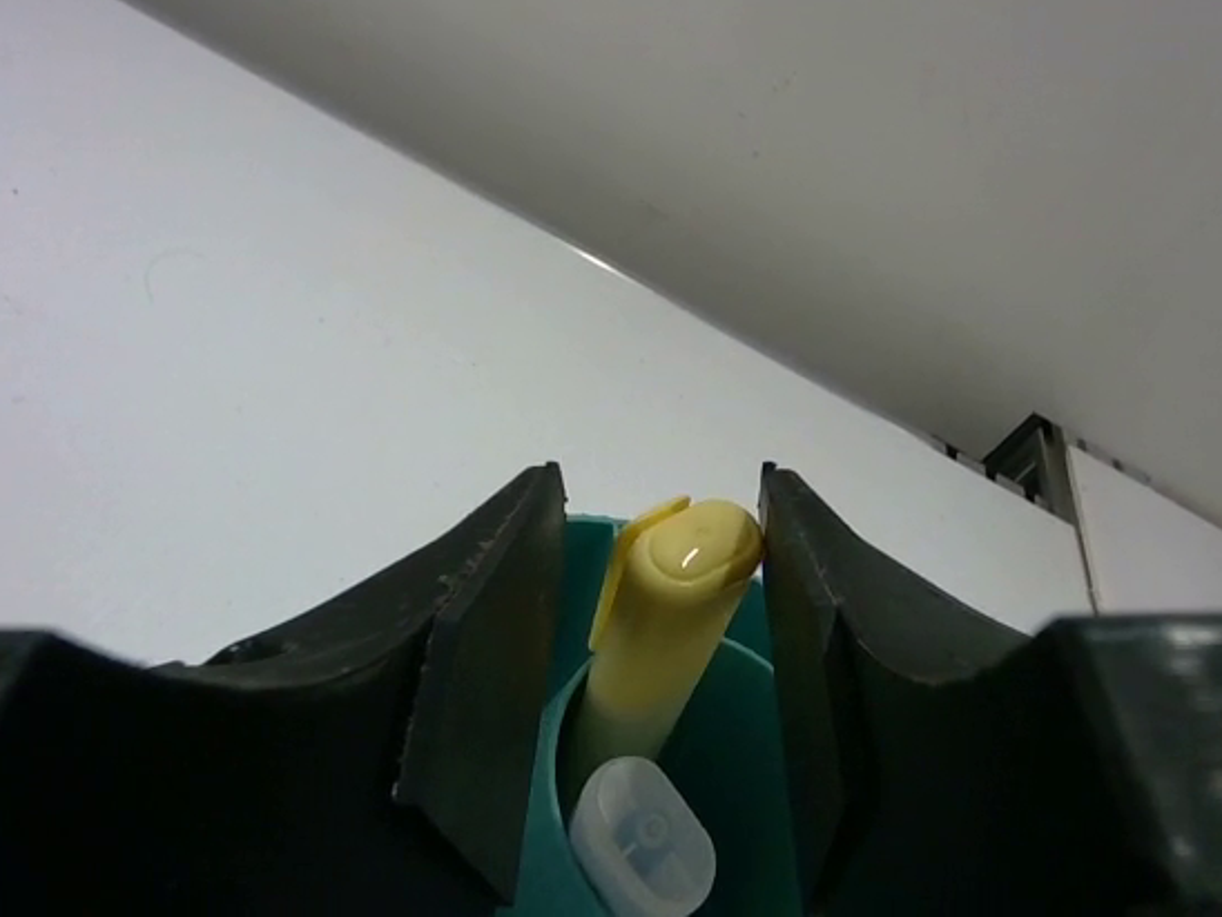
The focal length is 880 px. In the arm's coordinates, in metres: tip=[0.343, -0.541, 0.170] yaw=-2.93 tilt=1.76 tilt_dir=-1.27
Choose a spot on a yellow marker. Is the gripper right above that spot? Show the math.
Yellow marker: at (685, 558)
Where the gripper would land: (437, 854)
Gap right in the picture ≈ 0.005 m
Gap up in the picture ≈ -0.015 m, ignoring height (the point only appears above the landing spot because of the viewpoint)
Picture right, in the arm's axes = (cos(yaw), sin(yaw)) = (cos(-2.93), sin(-2.93)) = (-0.978, -0.210)
Picture up, in the arm's axes = (-sin(yaw), cos(yaw)) = (0.210, -0.978)
Move = gap right × picture right + gap up × picture up = 0.005 × (-0.978, -0.210) + (-0.015) × (0.210, -0.978) = (-0.008, 0.014) m
Goal = tip + move = (0.343, -0.541) + (-0.008, 0.014) = (0.335, -0.527) m
Length of the move = √((-0.008)² + 0.014²) = 0.016 m
Lined up (within 0.02 m)? 0.016 < 0.02, so yes
